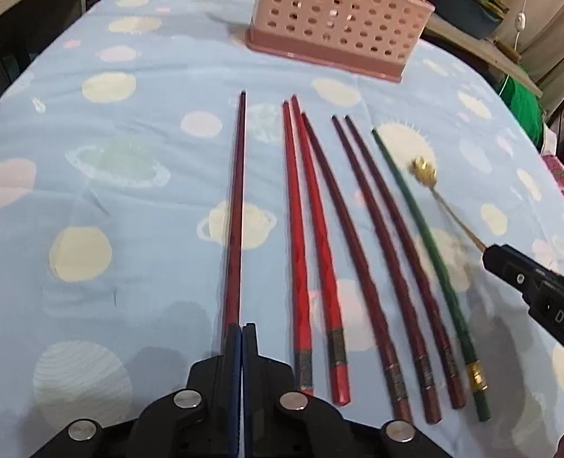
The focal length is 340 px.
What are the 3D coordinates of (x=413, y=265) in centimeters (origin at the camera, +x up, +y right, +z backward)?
(-2.3, 8.7, -21.1)

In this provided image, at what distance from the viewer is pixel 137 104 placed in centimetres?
23.1

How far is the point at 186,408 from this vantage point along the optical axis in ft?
0.225

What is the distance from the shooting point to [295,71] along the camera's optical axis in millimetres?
313

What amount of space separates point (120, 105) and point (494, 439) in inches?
13.88

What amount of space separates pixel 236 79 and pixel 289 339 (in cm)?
22.3

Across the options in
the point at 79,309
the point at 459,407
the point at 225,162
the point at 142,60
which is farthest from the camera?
the point at 142,60

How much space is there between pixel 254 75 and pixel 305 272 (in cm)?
19.8

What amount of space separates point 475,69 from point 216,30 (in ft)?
2.501

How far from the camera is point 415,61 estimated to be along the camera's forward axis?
44.1cm

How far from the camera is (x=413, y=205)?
0.241 metres

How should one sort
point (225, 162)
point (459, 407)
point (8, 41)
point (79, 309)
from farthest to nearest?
1. point (8, 41)
2. point (225, 162)
3. point (459, 407)
4. point (79, 309)

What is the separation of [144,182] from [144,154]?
2.4cm

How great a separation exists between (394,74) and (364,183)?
0.209m

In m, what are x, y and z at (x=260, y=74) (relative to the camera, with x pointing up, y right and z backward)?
(0.145, -0.017, -0.295)

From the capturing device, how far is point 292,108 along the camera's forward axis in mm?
272

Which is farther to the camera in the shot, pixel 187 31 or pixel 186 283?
pixel 187 31

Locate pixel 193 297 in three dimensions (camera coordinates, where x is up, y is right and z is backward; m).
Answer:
(-0.034, -0.044, -0.162)

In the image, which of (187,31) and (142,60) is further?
(187,31)

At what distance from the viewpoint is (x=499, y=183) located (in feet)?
1.010

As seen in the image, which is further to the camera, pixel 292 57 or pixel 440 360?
pixel 292 57

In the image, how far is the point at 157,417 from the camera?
0.064 m

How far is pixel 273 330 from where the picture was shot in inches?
6.48
